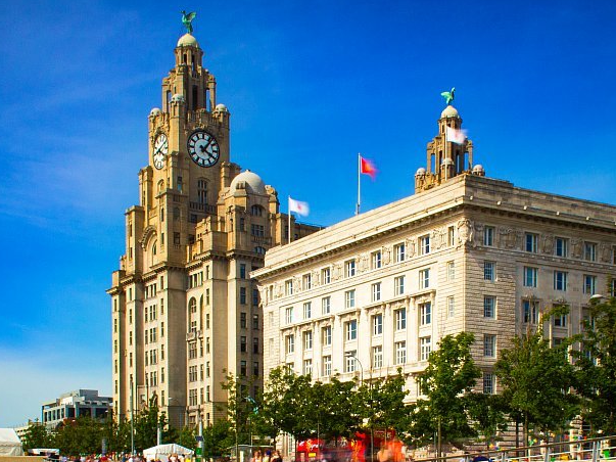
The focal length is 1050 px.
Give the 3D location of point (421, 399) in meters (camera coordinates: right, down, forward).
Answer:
(7.79, 11.55, 71.25)

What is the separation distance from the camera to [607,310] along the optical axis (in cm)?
4783

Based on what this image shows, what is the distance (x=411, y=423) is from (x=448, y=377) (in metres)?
6.47

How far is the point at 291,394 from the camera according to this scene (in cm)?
7769

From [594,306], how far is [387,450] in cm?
2205

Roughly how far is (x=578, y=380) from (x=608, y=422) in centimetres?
487

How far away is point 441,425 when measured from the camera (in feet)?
208

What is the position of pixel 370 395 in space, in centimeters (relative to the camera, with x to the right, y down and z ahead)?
(431, 1135, 7185)

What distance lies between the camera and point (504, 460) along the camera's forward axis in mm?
23370

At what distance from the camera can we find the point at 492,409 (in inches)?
2413

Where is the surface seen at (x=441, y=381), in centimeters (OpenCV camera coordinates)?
(801, 903, 6215)

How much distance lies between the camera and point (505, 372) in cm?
6012

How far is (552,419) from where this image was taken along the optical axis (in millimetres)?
53895

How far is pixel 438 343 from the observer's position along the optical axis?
69.4 metres

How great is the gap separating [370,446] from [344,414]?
9.57 ft

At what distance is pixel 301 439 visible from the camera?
253ft
